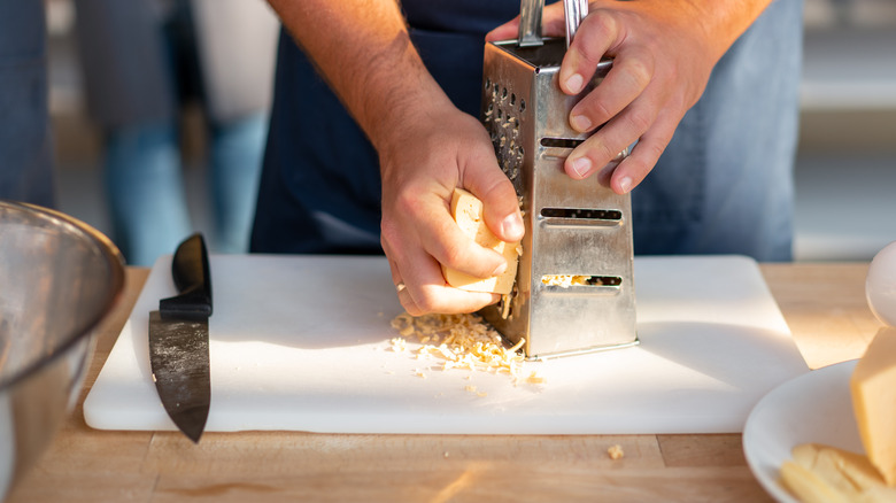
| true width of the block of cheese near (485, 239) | 5 cm |
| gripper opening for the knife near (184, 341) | 4 cm |
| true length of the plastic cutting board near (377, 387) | 45 cm |
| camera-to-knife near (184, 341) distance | 90 cm |
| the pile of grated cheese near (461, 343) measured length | 11 cm |
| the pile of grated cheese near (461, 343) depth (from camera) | 90 cm |
